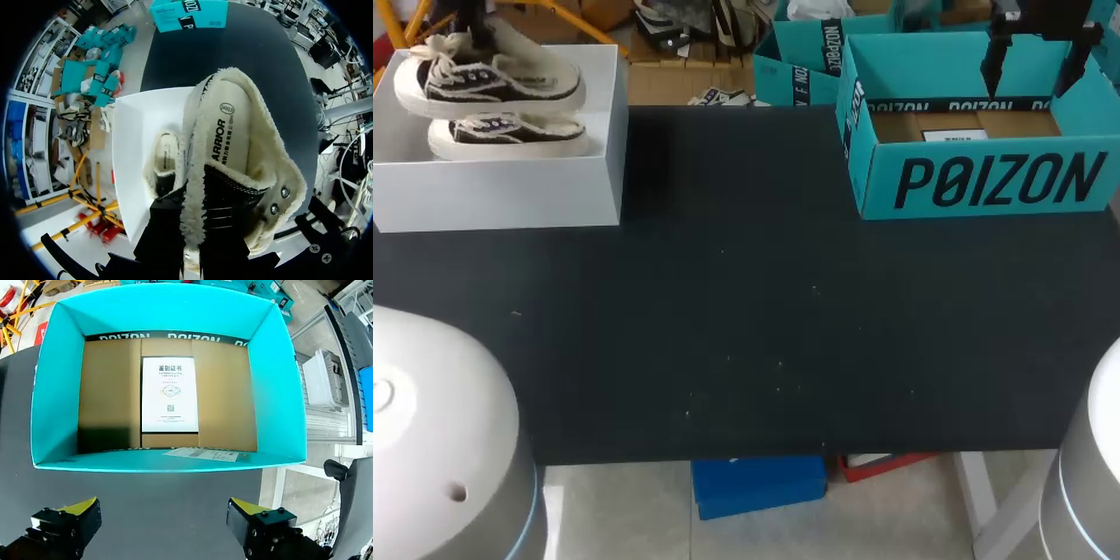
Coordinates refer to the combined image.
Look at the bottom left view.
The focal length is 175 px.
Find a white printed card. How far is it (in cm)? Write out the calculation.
Pixel: (169, 393)
Endpoints: (141, 395), (196, 395)
Apparent size = 196 - 141 = 55 px
True size ≈ 11.2 cm
Depth = focal length · true size / apparent size = 175 · 11.2 / 55 = 35.6 cm
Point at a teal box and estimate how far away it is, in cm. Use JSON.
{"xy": [56, 367], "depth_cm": 24.0}
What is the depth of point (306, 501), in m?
0.81
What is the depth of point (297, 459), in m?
0.21
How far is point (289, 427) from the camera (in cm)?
23.6
